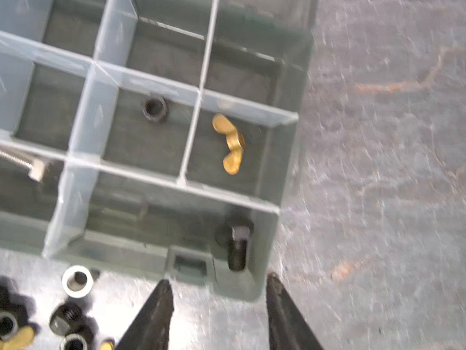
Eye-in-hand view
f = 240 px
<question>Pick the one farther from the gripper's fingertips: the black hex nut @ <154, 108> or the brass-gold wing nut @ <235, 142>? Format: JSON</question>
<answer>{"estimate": "black hex nut"}</answer>
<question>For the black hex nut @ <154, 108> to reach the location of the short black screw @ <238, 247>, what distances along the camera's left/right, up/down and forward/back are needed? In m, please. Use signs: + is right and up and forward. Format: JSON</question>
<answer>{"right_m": 0.072, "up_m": -0.109, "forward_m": -0.011}</answer>
